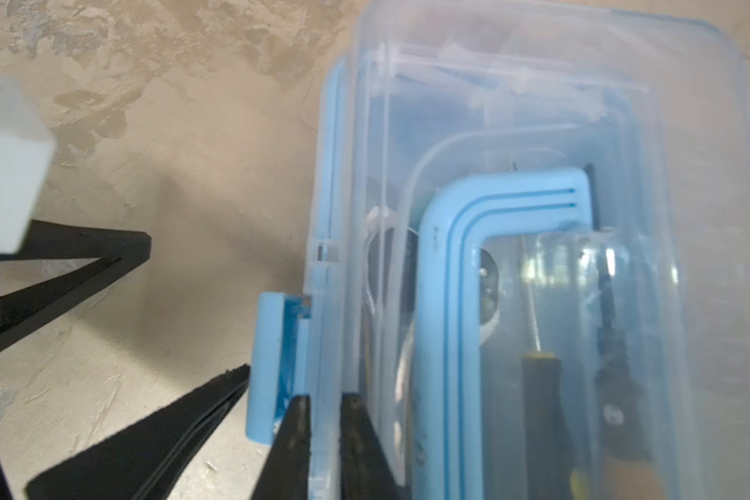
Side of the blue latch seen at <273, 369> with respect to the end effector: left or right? Left
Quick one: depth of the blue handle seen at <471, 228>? 11.9 cm
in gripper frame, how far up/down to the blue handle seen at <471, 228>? 2.6 cm up
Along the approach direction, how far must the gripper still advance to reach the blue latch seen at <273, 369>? 3.9 cm
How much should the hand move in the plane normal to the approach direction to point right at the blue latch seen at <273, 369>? 1.8 cm left / 2.7 cm down
